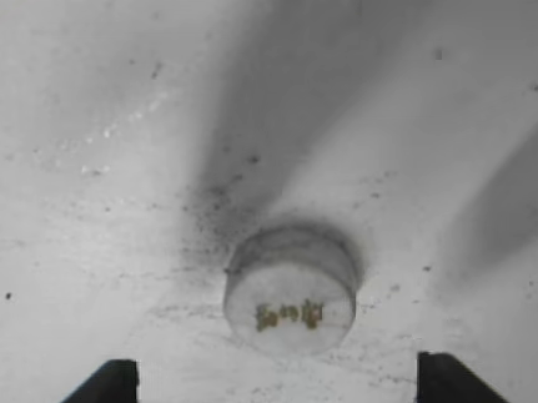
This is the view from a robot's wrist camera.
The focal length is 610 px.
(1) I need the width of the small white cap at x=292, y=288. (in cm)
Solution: That'd be about 2.8 centimetres.
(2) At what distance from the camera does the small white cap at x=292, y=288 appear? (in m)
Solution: Roughly 0.127 metres.
